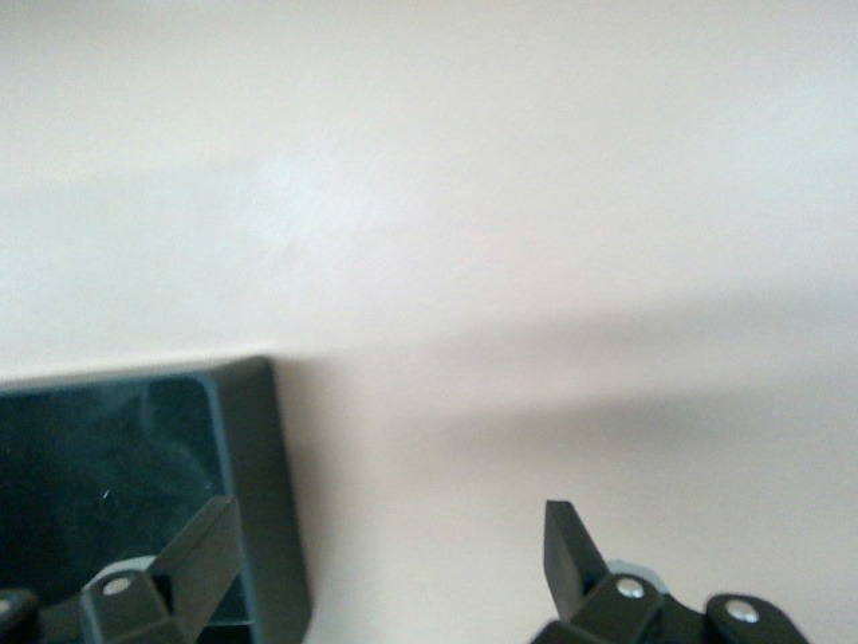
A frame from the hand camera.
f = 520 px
Query: Say the depth of the box at pixel column 262, row 498. No need to be exact.
Result: 13 inches.
Query: What's the left-right separation from the fingertips to the box at pixel column 262, row 498? No need to be exact.
Result: Left by 4 inches.
